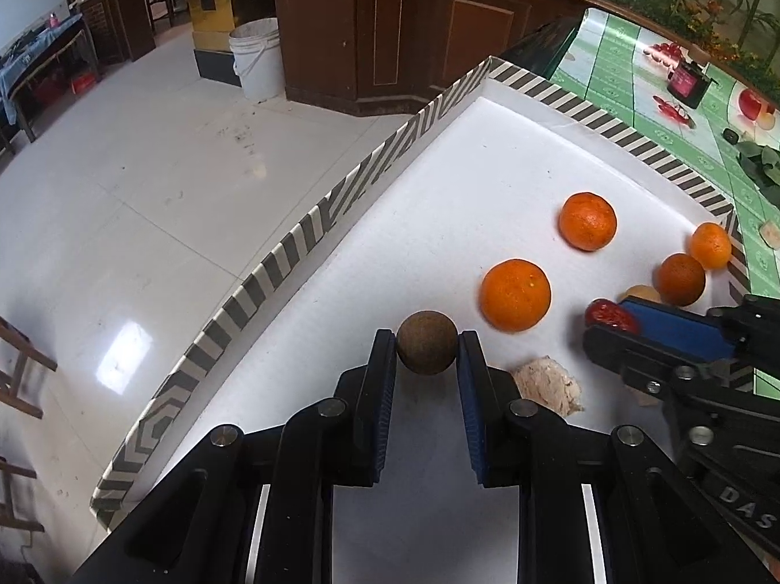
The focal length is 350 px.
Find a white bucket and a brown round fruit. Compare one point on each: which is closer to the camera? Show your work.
White bucket: pixel (254, 42), depth ≈ 127.0 cm
Brown round fruit: pixel (427, 338), depth ≈ 11.2 cm
Compare the depths: 11.2 < 127.0
Answer: brown round fruit
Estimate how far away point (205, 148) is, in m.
1.31
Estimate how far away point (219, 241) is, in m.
1.05
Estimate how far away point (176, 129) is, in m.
1.39
